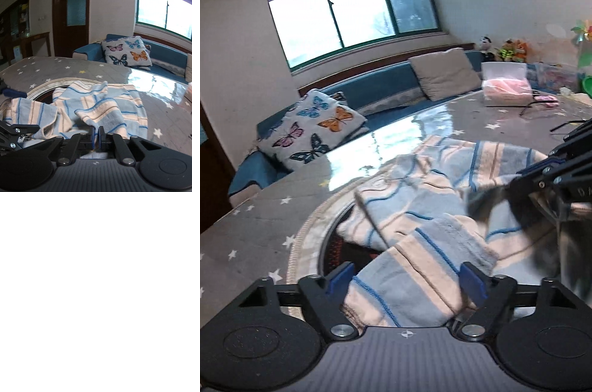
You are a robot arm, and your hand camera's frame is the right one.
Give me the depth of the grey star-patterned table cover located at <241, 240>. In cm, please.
31.4 cm

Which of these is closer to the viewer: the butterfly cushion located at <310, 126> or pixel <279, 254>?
pixel <279, 254>

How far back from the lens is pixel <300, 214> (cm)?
32.0 cm

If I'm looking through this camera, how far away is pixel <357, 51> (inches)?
80.6 in

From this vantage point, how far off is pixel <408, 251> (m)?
0.157 m

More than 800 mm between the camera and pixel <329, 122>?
yes

